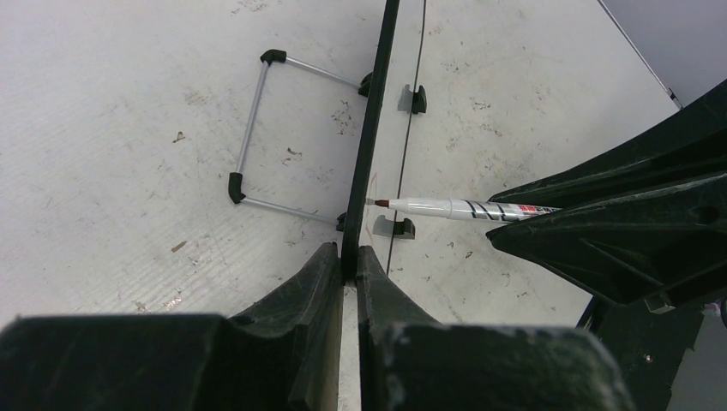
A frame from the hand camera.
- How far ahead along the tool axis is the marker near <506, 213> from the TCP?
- 1.2 inches
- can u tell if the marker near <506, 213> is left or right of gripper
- right
